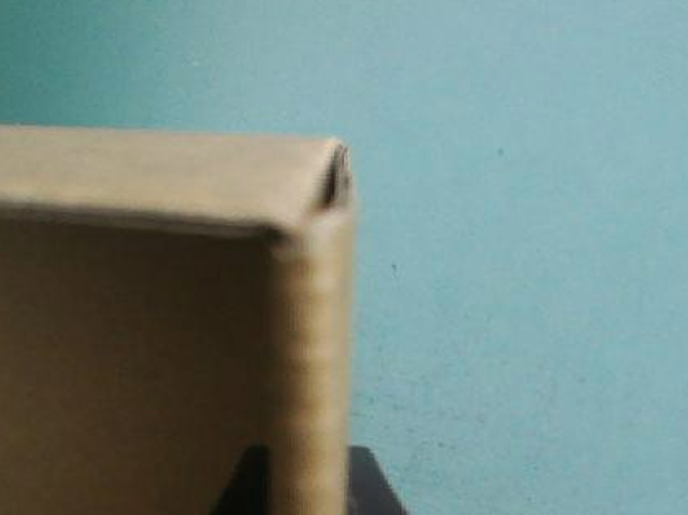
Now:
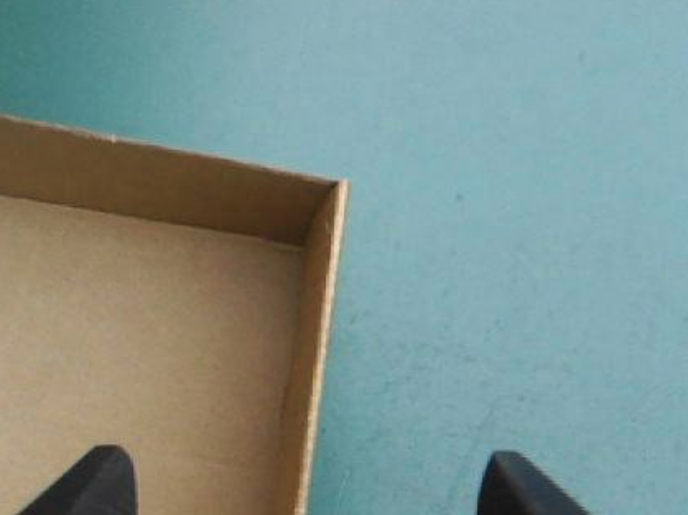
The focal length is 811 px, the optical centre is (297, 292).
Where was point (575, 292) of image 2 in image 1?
[490, 353]
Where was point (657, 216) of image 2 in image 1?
[561, 292]
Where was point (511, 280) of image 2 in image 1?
[435, 341]
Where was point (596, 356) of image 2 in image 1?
[506, 409]
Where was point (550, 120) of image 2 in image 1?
[473, 207]
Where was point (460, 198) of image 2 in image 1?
[394, 268]
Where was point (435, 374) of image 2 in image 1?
[367, 419]
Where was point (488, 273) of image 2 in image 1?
[416, 334]
